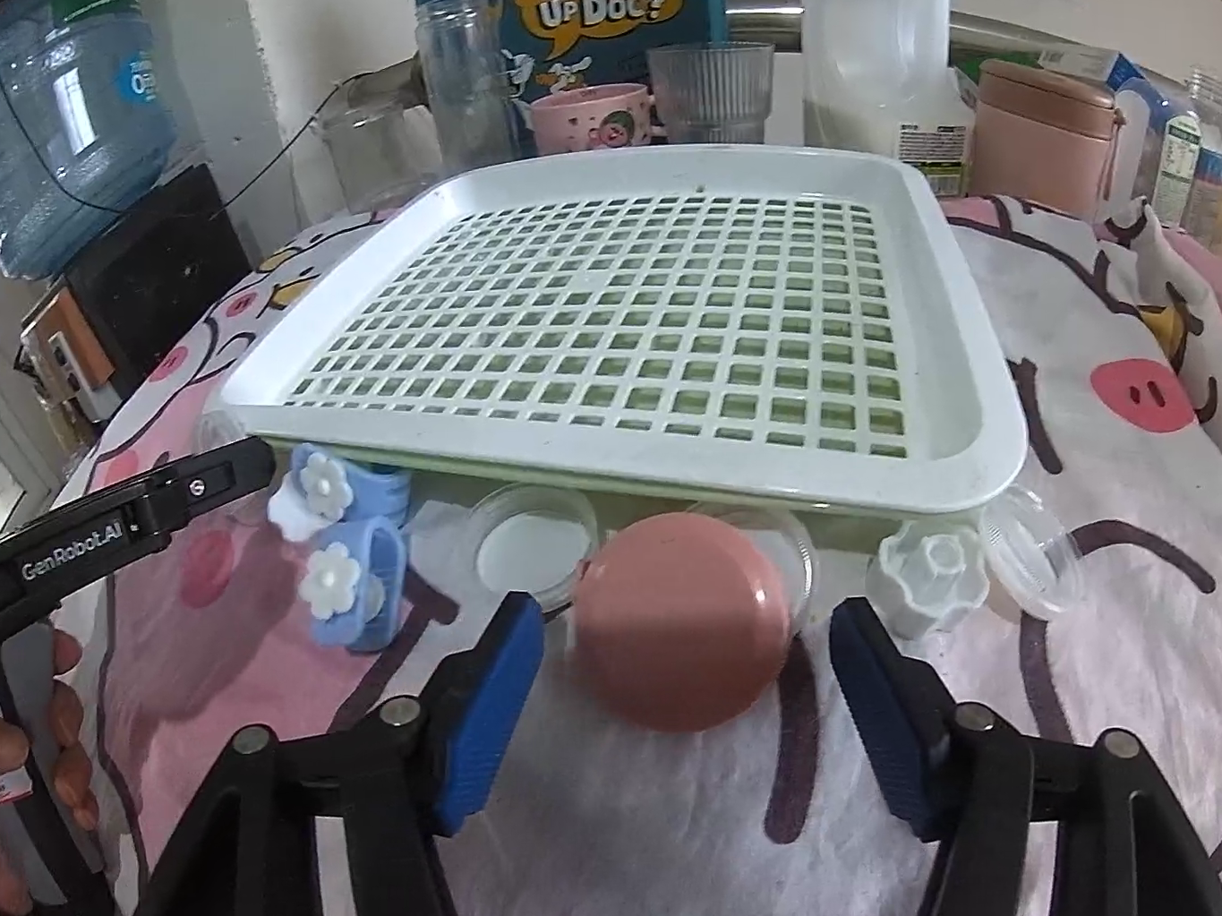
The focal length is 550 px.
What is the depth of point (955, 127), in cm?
27.1
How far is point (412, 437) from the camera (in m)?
0.141
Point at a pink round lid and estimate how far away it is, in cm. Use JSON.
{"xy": [685, 634], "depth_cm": 11.0}
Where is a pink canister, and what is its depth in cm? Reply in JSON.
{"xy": [1043, 128], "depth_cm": 22.8}
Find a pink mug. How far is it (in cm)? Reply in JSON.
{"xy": [595, 119], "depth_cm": 31.7}
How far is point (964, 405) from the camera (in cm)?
14.3
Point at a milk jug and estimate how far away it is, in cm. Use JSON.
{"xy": [877, 12], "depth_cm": 23.8}
